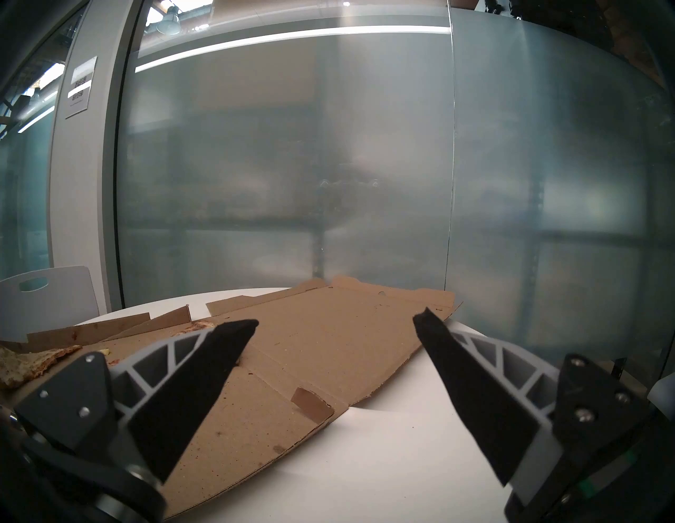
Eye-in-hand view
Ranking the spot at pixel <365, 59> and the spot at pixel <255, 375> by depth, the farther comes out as the spot at pixel <365, 59>.
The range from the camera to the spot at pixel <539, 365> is 6.5cm.
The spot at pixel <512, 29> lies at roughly 68.0cm from the camera.
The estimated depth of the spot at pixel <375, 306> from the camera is 64.7cm.
